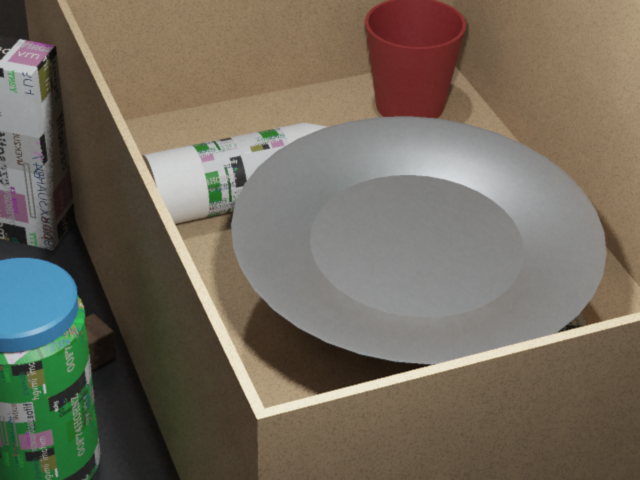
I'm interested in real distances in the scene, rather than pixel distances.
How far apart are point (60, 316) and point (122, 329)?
0.674 ft

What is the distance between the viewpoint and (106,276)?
1120 mm

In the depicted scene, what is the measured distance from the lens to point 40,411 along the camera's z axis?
921 millimetres

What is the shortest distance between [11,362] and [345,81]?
57.8 cm

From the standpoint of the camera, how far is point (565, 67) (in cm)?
119.7

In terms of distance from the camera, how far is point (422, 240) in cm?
105.5

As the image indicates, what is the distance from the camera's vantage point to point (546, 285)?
3.329ft

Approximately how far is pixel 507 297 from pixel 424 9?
0.407 meters

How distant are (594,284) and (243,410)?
1.108 ft

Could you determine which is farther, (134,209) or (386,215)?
(386,215)

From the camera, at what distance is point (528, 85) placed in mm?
1267

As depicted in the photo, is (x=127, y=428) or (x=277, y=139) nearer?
(x=127, y=428)

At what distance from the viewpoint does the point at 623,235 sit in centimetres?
116.5

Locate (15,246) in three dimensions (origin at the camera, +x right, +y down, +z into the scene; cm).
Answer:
(-24.5, 0.5, 118.9)

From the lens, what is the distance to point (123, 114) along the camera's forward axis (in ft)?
4.339

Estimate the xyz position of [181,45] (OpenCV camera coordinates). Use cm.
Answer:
(-12.2, -17.1, 130.1)

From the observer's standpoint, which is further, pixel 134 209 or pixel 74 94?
pixel 74 94
